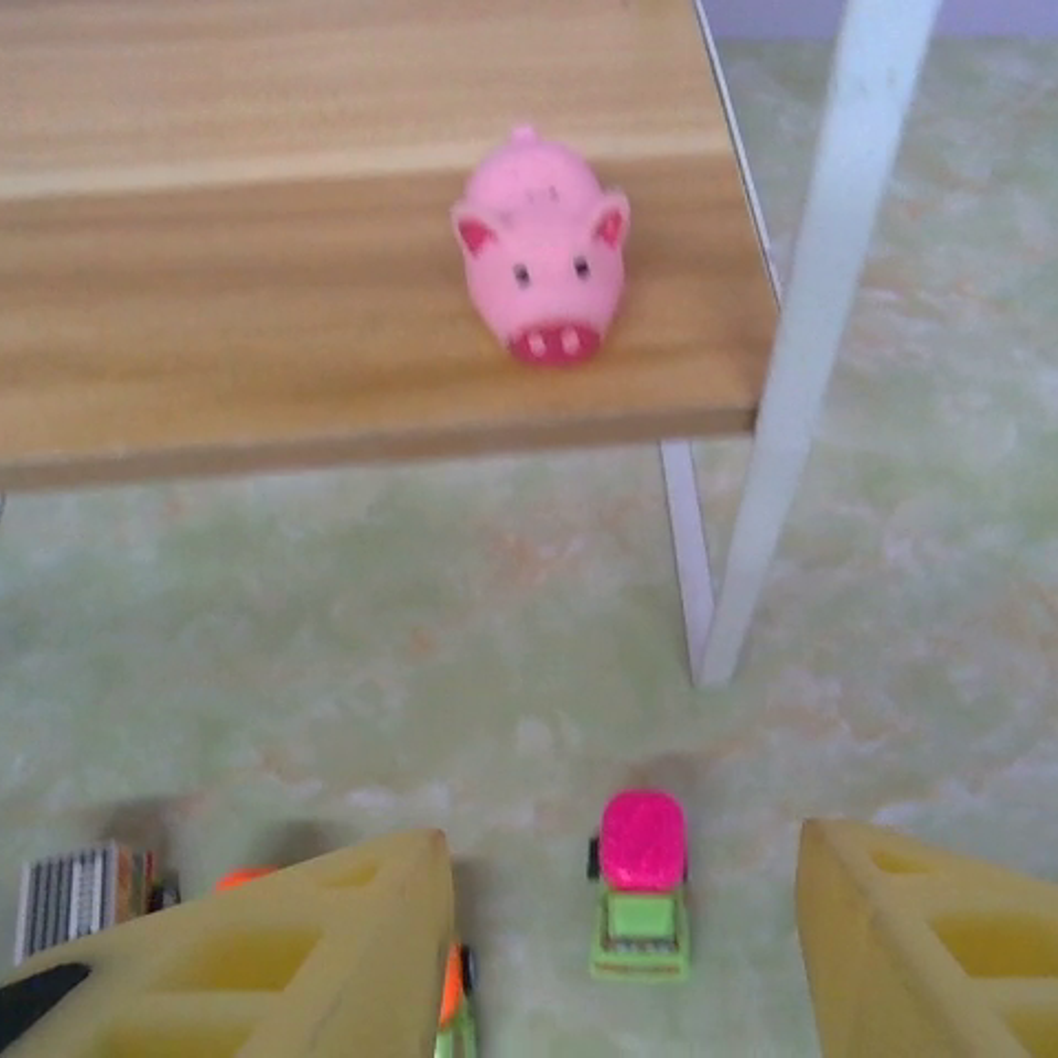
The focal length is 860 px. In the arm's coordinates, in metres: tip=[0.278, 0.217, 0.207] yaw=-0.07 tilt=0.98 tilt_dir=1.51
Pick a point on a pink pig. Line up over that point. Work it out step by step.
Pink pig: at (543, 232)
Going straight down, the gripper lands at: (639, 986)
Error right in the image ≈ -0.013 m
Error up in the image ≈ 0.115 m
Image right, in the arm's axes = (cos(yaw), sin(yaw)) = (cos(-0.07), sin(-0.07)) = (0.998, -0.070)
Image up, in the arm's axes = (-sin(yaw), cos(yaw)) = (0.070, 0.998)
Move = error right * image right + error up * image up = -0.013 * (0.998, -0.070) + 0.115 * (0.070, 0.998) = (-0.005, 0.116) m
New position = tip + move = (0.278, 0.217) + (-0.005, 0.116) = (0.273, 0.333) m
Length of the move = sqrt((-0.005)^2 + 0.116^2) = 0.116 m
Lined up before the move (within 0.02 m)? 0.116 >= 0.02, so no
